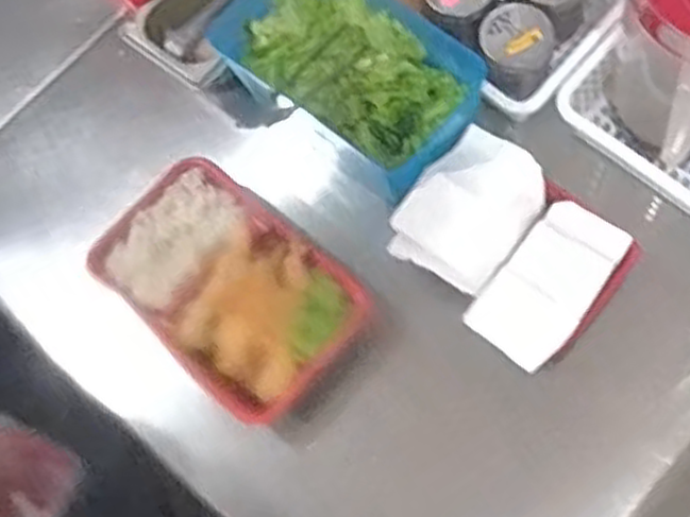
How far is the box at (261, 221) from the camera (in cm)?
71.0
